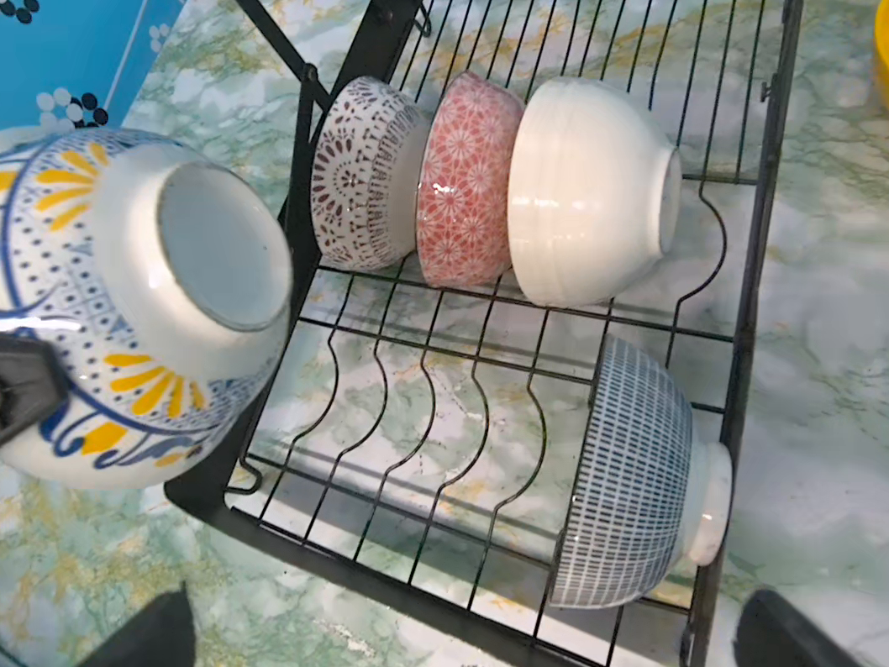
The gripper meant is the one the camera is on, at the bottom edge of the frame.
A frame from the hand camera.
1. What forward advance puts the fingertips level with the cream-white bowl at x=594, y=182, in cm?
19.5cm.
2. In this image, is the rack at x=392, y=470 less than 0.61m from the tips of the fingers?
Yes.
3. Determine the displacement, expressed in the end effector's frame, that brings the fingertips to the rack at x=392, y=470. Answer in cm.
Left: 3.7cm, down: 15.6cm, forward: 20.8cm.
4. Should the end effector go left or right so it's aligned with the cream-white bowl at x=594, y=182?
Right.
